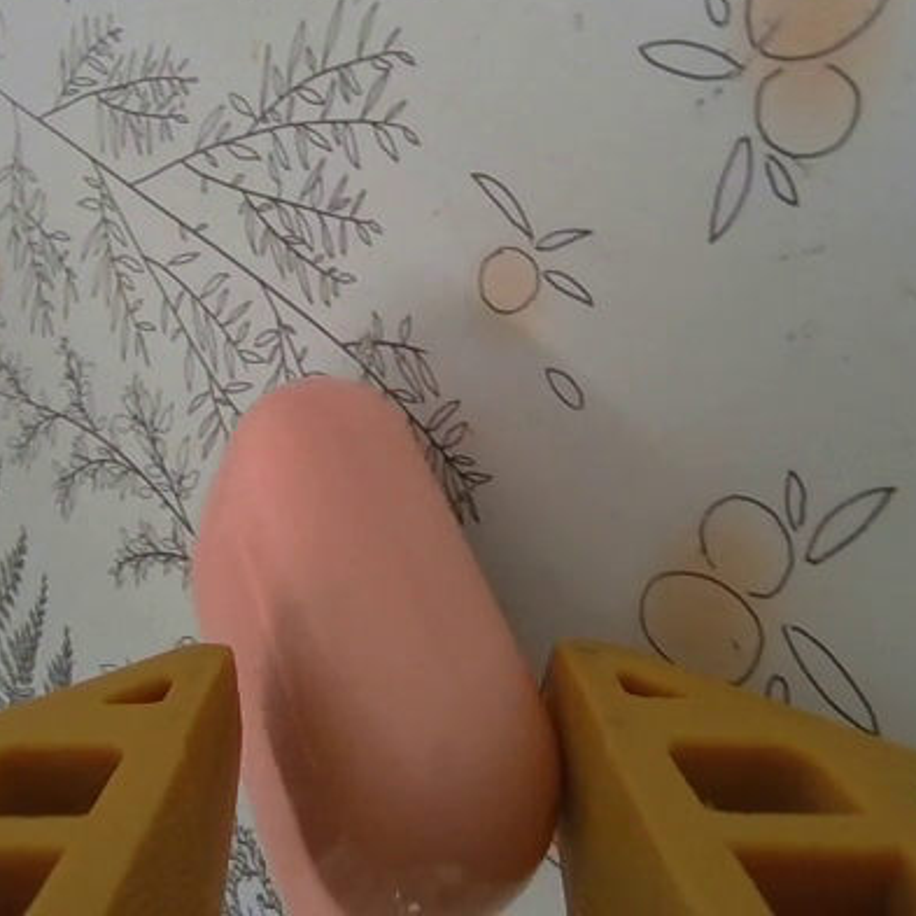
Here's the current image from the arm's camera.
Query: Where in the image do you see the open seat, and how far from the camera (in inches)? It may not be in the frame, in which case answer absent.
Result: absent
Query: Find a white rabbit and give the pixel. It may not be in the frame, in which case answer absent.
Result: absent
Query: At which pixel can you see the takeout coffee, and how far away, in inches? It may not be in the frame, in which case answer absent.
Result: absent
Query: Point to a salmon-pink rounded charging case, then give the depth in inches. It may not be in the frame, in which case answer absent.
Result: (367, 663), 4 inches
